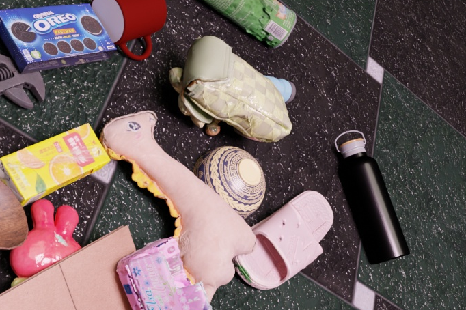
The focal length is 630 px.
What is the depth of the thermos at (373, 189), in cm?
106.5
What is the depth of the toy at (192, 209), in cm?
82.2
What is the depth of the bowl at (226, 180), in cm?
90.4
